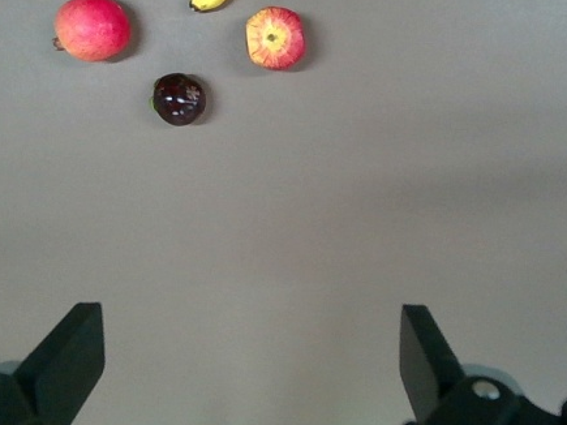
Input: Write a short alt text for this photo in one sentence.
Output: Several fruits lie near the top of a plain surface, with two gripper fingers at the bottom.
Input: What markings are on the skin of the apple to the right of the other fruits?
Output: Red and yellow streaks
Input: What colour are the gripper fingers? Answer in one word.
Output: Black
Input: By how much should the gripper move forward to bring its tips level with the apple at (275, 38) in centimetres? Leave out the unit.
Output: 39.0
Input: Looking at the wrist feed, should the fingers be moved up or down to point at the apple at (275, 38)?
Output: up
